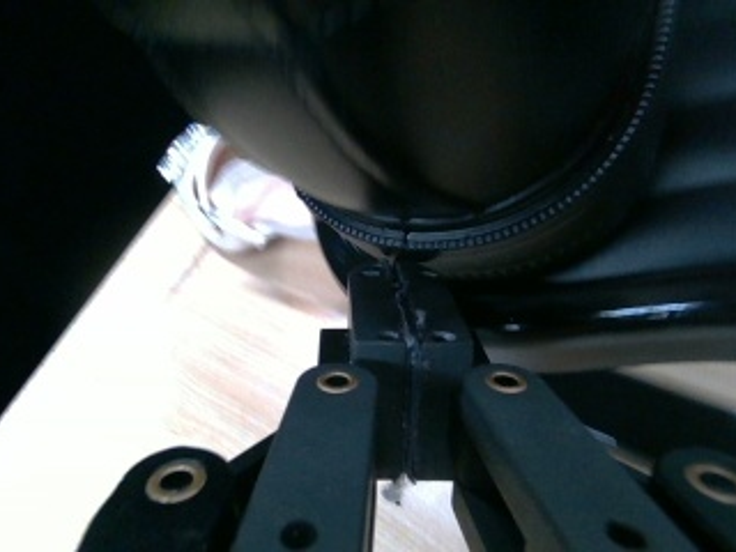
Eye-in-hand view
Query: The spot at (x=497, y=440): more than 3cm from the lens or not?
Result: yes
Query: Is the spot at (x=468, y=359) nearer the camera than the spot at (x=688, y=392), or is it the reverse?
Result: spot at (x=468, y=359)
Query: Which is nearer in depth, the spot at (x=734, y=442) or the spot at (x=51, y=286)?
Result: spot at (x=734, y=442)
